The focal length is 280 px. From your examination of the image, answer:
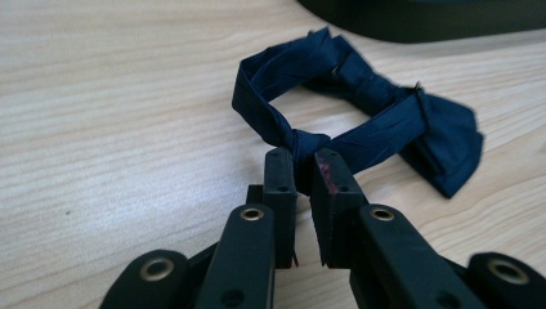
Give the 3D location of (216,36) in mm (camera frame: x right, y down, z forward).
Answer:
(-33, -71, 167)

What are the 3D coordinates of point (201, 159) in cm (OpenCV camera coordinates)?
(-3.1, 0.2, 12.3)

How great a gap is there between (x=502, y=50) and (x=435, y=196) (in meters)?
0.149

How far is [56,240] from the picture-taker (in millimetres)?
99

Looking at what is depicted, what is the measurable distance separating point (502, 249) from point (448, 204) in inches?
1.04

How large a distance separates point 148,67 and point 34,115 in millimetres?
56

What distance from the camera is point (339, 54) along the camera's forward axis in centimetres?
14.8

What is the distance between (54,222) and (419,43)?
22.4 centimetres

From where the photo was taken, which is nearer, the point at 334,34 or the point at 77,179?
the point at 77,179

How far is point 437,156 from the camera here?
11.6 centimetres

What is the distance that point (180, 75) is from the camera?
0.148 meters

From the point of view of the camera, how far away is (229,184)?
11.9 centimetres

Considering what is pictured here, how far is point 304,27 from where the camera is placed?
0.183 metres

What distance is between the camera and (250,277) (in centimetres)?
5.0

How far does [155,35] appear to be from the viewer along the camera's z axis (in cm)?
16.2

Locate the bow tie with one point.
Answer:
(361,116)

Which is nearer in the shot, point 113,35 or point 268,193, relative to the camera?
point 268,193

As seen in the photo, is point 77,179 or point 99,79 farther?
point 99,79
